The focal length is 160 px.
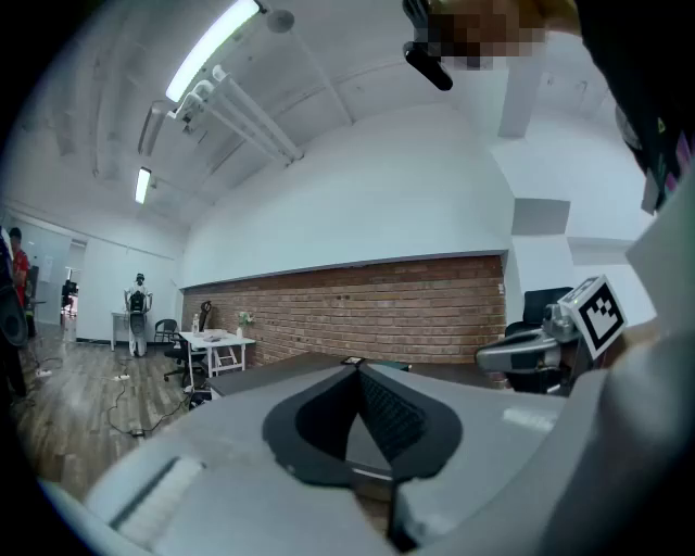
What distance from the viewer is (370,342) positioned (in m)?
1.068

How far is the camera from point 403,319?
1011 mm

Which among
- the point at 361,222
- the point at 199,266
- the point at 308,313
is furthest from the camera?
the point at 199,266

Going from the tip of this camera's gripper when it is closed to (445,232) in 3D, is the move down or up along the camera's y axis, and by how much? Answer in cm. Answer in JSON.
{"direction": "up", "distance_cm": 34.1}

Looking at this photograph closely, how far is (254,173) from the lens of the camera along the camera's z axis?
79.08 inches

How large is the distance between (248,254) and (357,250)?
1.302 metres

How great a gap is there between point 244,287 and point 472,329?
2.210 metres

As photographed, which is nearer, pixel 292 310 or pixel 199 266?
pixel 292 310

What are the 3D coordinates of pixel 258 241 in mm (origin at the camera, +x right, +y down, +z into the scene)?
(-982, -428, 1567)

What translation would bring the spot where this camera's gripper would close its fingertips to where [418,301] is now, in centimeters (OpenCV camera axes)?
(41.5, 6.9, 88.1)

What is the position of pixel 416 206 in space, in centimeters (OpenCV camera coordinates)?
(41.2, -48.1, 95.0)

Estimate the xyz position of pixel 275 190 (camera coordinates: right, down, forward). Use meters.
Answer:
(-0.881, -1.055, 1.637)

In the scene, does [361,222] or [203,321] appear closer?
[361,222]

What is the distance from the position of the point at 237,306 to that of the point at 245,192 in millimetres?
1638

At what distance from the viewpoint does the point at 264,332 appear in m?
1.494

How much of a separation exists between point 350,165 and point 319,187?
0.330 m

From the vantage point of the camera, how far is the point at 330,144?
1418mm

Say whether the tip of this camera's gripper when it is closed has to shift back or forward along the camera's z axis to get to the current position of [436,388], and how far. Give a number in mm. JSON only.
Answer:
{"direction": "back", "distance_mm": 39}

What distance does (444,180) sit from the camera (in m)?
0.892

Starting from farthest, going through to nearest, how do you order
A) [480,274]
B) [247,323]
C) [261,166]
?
1. [261,166]
2. [247,323]
3. [480,274]

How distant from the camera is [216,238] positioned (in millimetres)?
2145

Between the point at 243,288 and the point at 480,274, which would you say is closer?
the point at 480,274

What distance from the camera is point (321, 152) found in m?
1.444

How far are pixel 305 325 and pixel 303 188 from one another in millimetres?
1283

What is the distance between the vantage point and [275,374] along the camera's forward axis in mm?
740

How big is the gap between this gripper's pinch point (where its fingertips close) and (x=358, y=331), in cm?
104.8

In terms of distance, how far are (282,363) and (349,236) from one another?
0.949 meters
